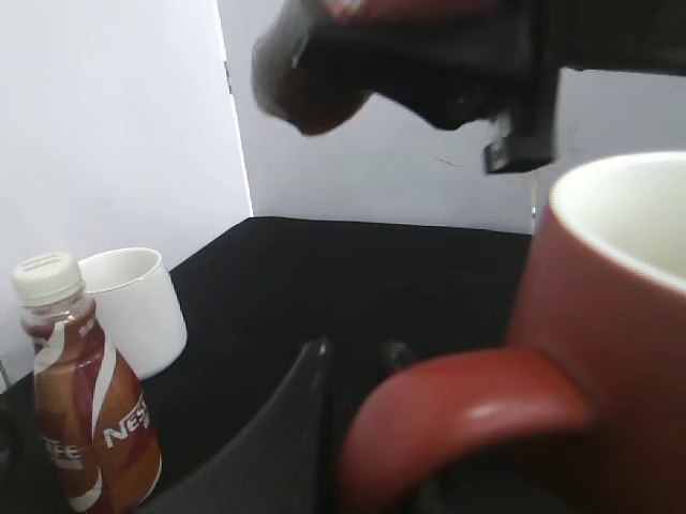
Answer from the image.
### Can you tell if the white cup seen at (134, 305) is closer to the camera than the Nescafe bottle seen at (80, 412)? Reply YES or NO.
NO.

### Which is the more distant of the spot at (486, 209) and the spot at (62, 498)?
The spot at (486, 209).

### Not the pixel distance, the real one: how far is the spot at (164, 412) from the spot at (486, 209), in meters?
0.444m.

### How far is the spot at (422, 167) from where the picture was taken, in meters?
0.677m.

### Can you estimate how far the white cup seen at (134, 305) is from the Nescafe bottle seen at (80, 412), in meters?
0.141m.

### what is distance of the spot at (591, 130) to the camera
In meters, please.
0.593m.

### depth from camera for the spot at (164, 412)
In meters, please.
0.403m.

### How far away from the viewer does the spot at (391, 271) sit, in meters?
0.583m.

